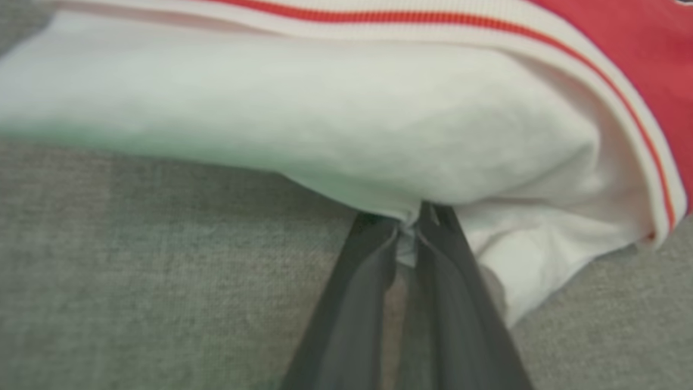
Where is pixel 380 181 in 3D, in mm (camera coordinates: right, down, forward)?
(7, -3, 70)

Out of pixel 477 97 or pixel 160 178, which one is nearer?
pixel 477 97

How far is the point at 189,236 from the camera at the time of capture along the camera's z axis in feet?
0.278

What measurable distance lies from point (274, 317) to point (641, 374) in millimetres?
87

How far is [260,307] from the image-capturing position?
0.265ft

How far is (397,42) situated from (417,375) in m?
0.071

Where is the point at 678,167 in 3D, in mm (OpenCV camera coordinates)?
(79, -6, 78)

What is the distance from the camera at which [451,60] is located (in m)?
0.063

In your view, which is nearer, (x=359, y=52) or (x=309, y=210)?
(x=359, y=52)

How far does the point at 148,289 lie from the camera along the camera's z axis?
8.0 centimetres

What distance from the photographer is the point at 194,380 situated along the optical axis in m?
0.075

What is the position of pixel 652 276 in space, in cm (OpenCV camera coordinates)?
(8.3, 2.3, 9.1)

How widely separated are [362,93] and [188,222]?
5.0 cm

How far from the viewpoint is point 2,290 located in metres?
0.078

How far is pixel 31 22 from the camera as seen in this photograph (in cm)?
10.2

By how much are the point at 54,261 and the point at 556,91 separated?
105 millimetres

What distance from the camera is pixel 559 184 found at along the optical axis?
0.079 meters

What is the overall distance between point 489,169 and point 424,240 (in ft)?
0.067

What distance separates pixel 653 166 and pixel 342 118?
69 mm

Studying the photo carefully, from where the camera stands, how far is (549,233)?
0.086m
